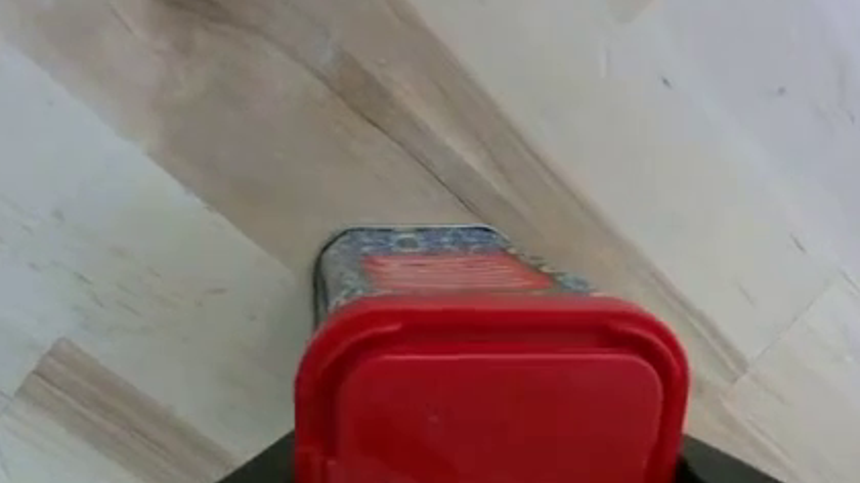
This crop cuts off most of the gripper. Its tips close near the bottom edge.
The red-lidded tin @ (492, 396) has a depth from the camera of 3 inches.
Looking through the wrist camera, the vertical separation between the gripper's forward line and the red-lidded tin @ (492, 396) is 1 inch up.
